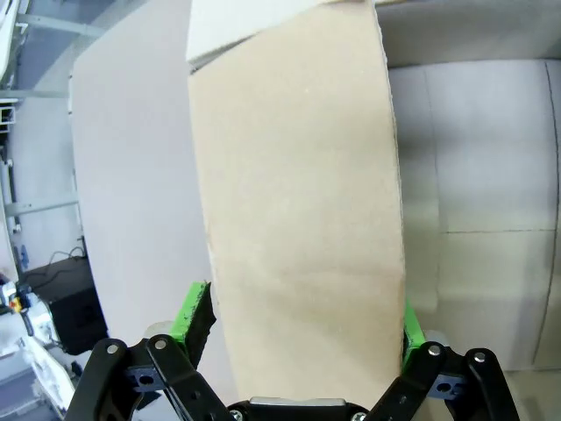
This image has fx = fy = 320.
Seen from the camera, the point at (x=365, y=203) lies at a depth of 11.4 cm.
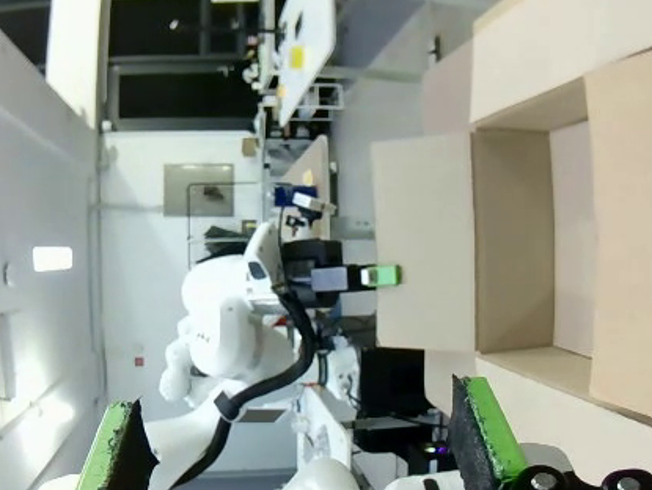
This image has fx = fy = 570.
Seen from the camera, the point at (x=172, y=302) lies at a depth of 553.1 cm.
